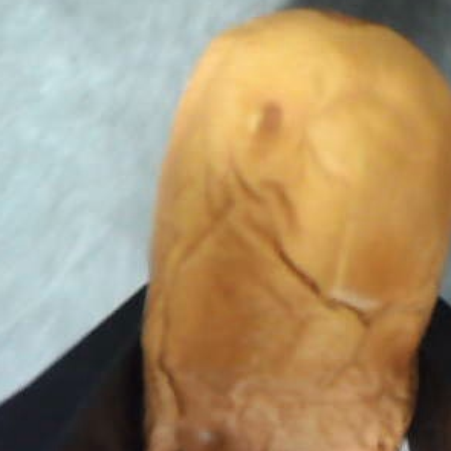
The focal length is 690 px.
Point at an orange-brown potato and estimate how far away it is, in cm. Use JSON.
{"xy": [297, 245], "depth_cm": 10.0}
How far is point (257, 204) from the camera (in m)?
0.10
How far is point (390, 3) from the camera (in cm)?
13.2
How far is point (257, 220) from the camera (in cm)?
10.3
